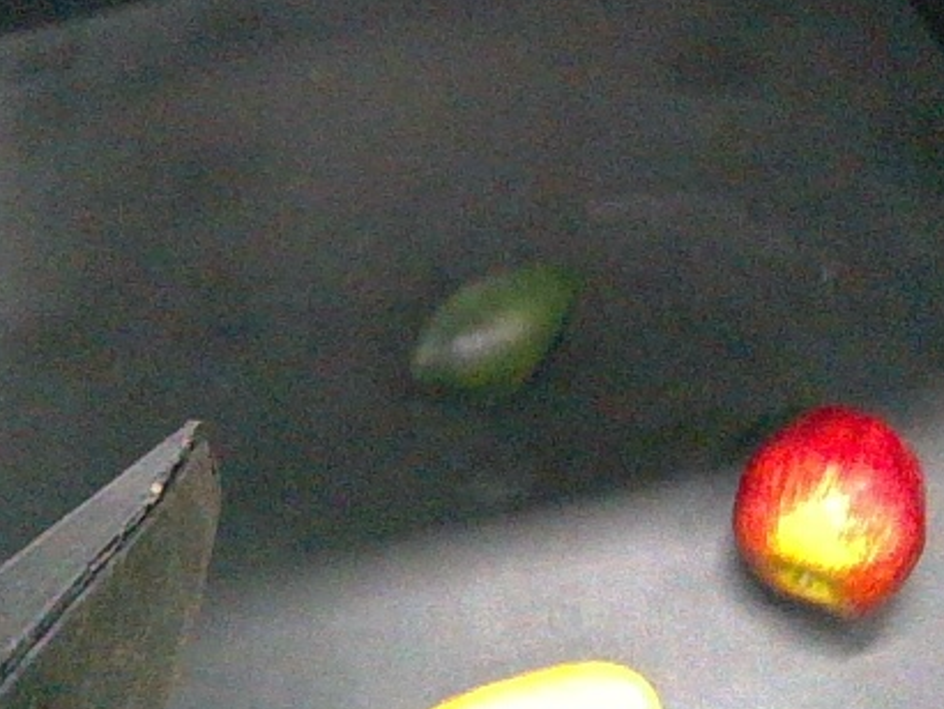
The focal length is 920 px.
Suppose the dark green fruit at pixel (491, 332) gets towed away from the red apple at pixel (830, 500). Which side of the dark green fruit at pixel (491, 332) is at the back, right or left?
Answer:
right
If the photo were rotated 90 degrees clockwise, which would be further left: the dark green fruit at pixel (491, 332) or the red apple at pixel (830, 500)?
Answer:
the red apple
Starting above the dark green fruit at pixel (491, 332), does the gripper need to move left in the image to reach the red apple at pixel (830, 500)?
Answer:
no
